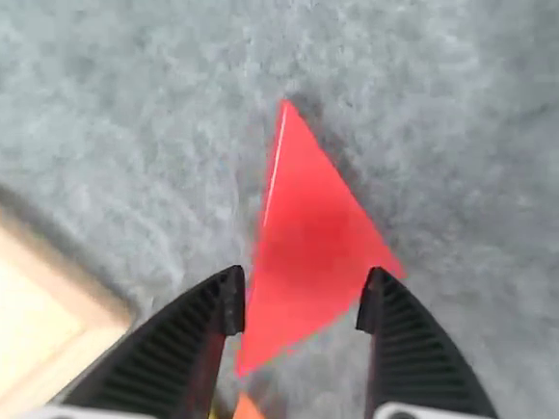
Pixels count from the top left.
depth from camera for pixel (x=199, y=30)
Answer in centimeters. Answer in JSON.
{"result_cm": 12.1}
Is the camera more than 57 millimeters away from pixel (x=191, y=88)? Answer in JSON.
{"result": true}
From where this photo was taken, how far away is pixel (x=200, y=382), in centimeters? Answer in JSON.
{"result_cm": 8.9}
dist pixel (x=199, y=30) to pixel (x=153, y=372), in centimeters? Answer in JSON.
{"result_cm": 8.9}
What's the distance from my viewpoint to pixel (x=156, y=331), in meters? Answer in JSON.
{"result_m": 0.094}
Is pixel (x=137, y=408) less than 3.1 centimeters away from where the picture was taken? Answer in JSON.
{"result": false}
